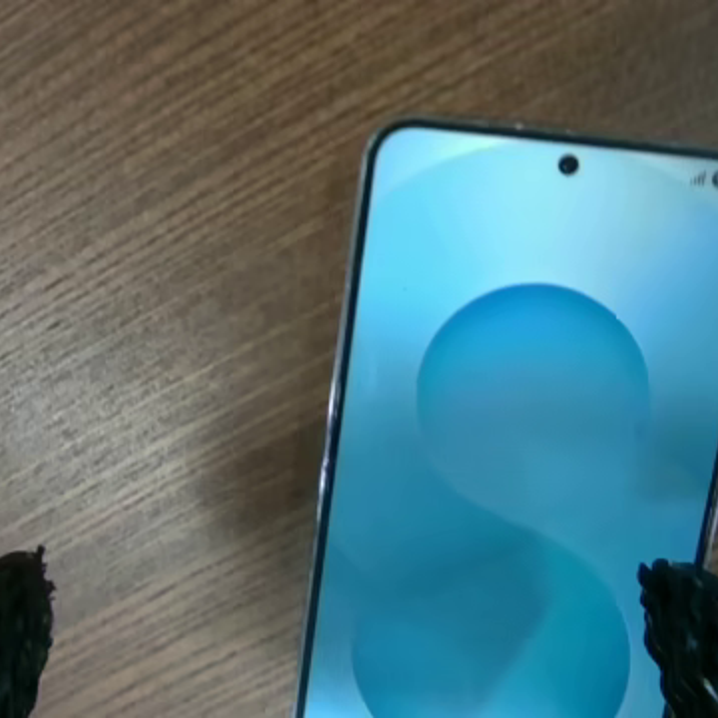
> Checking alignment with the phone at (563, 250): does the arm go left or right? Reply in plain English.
In the photo, the phone at (563, 250) is found to the right of the gripper.
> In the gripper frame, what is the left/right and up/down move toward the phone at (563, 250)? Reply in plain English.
The alignment correction needed for the phone at (563, 250) in the gripper's own frame is 0.035 meters right and 0.040 meters up.
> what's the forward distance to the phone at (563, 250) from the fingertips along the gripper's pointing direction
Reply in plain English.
The forward distance from the fingertips along the gripper's axis to the phone at (563, 250) is 0.037 meters.
